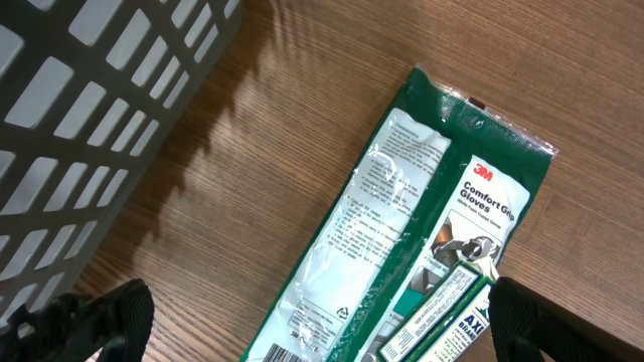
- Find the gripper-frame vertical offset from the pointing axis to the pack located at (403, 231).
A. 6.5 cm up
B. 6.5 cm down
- B
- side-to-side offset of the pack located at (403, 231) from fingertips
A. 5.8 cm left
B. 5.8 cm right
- B
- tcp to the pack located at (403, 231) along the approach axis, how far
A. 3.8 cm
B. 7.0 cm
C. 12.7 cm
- C
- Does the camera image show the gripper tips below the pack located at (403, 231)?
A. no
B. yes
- B
